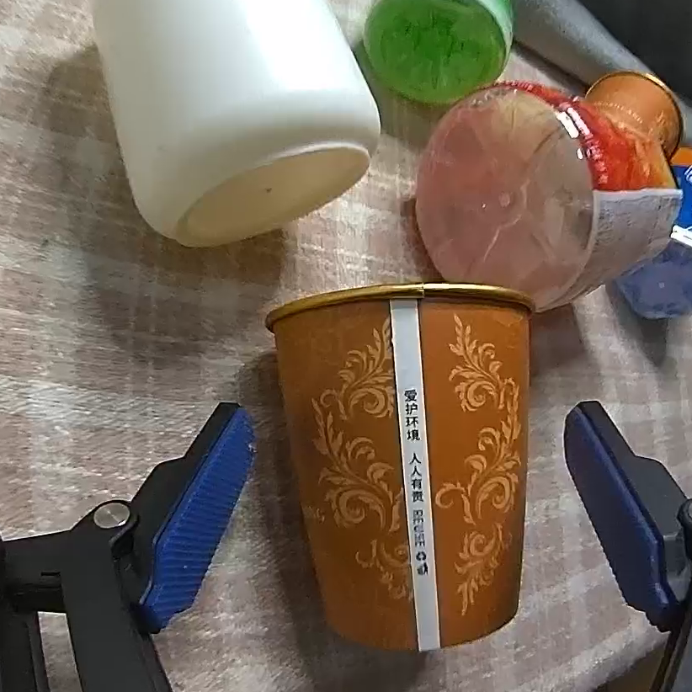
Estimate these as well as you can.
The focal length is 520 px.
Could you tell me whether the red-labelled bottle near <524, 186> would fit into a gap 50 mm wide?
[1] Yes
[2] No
2
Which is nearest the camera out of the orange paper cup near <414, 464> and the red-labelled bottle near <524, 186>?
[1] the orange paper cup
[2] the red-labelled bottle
1
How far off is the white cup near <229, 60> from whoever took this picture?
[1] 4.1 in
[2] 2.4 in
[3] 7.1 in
1
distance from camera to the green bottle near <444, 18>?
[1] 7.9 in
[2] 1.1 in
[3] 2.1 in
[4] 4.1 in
1
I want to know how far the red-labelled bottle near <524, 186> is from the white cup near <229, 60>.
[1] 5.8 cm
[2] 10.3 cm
2
